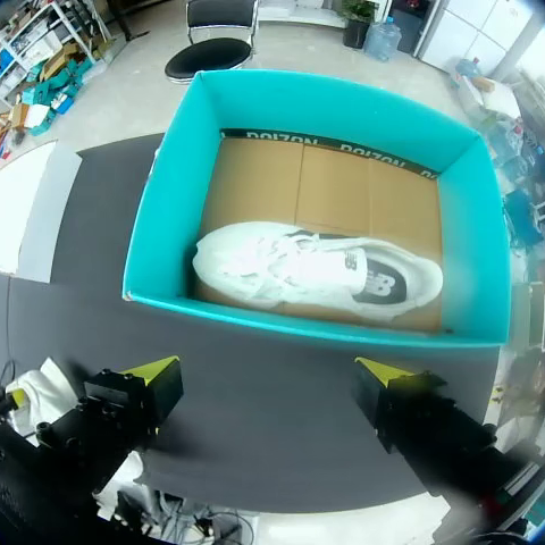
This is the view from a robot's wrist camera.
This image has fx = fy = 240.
[request] The tongue or the white sneaker, which one is longer in real life?
[reply] The white sneaker.
[request] Direction in the image for moving the white sneaker to the teal shoebox? Answer up or down.
[reply] Up.
[request] Toward the tongue in the image: is the teal shoebox moved up or down?
[reply] Down.
[request] in this photo, which way does the teal shoebox have to slide to end up at the tongue: right or left?
[reply] Right.
